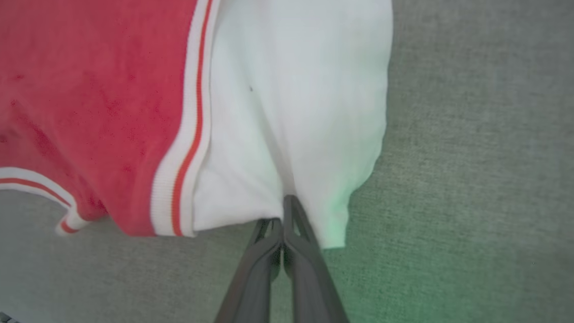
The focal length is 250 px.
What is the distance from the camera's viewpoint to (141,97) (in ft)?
0.445

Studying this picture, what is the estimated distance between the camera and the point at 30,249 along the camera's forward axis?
16.0 centimetres

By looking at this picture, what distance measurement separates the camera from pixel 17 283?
160 millimetres

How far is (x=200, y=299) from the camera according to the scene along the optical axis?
0.132m

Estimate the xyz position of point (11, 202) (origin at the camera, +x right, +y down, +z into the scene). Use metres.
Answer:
(-0.197, 0.030, 0.164)

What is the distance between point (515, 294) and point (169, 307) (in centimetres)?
16.4

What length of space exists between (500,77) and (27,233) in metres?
0.289

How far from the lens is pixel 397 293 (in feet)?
0.363

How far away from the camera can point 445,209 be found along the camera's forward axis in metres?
0.109

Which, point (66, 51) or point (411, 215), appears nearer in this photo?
point (411, 215)

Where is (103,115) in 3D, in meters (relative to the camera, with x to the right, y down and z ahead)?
(-0.105, -0.026, 0.138)

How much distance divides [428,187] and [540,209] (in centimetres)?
4.2

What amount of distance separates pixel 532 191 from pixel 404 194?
0.159 feet

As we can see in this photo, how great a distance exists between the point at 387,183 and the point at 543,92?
0.073 m

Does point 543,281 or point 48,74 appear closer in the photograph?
point 543,281

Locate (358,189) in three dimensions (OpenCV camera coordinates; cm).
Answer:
(3.3, 1.3, 11.6)

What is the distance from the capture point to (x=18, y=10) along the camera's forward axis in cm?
16.3

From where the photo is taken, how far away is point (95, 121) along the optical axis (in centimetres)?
13.8

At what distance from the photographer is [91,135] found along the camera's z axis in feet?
0.441

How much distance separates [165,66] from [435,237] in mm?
155

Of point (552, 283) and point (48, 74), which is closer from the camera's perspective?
point (552, 283)
